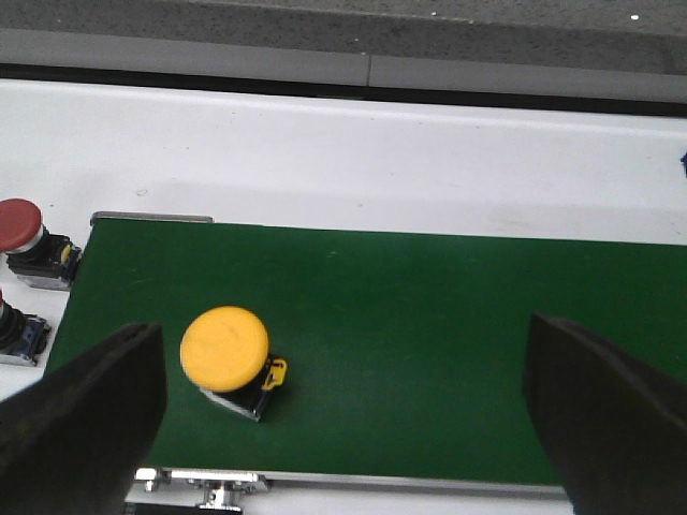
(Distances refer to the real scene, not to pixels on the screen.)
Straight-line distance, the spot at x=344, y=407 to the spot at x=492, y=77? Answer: 32.1 cm
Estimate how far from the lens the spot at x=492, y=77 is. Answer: 46.7 cm
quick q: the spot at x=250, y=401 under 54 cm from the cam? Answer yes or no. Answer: yes
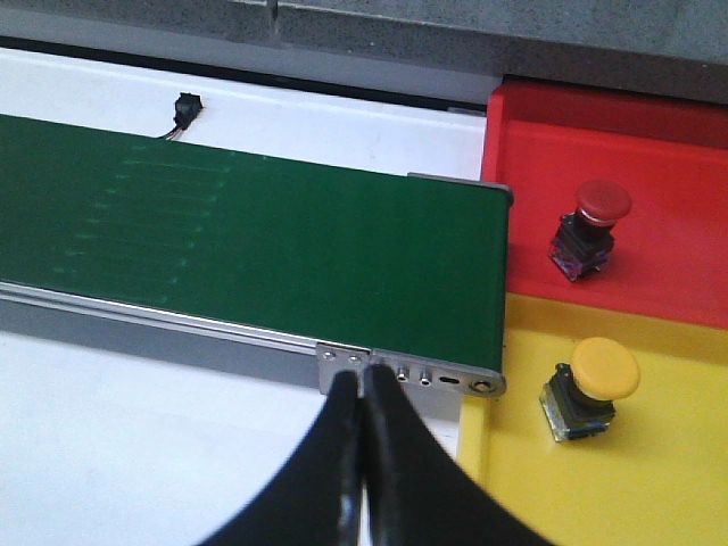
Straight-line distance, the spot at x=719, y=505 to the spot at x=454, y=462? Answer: 35.7 cm
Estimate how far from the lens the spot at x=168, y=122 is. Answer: 55.7 cm
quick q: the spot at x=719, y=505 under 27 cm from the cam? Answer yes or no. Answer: no
